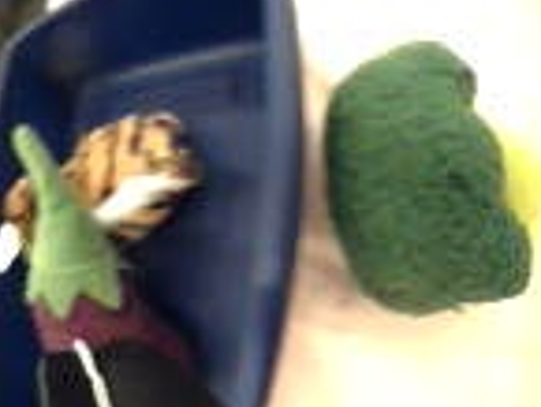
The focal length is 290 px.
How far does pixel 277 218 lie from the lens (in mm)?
130

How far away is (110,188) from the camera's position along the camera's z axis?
0.625 ft

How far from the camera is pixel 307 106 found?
0.749 feet

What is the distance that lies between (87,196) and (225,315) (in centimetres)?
14.1

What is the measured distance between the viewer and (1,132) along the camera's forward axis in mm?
179

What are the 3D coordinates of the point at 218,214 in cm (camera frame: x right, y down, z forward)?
(-3.8, 0.8, 21.7)

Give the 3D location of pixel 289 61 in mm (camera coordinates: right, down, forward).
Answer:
(13, -65, 139)

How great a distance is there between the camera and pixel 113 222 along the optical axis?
18.4cm

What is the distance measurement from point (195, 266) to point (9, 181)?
0.185m

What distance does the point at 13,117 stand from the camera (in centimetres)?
19.0

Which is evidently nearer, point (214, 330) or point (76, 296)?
point (76, 296)

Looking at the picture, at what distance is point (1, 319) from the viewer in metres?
0.161

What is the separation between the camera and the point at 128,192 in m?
0.184

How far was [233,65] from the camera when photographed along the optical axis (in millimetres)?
231

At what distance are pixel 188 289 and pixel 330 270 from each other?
0.339 ft

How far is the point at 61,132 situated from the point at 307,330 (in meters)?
0.288

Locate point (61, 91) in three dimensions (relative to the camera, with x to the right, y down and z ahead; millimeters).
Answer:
(-201, -130, 244)

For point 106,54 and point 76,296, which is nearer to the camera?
point 76,296

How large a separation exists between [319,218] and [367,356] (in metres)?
0.100

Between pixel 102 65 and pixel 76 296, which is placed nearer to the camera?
pixel 76 296

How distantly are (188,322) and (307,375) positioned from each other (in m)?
0.098
